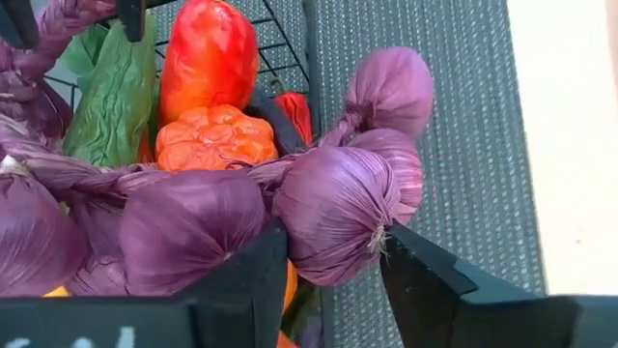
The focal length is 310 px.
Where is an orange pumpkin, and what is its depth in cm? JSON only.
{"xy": [215, 136], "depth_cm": 17.7}
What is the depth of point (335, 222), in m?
0.098
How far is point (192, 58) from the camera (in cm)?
18.4
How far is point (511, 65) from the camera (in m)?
0.252
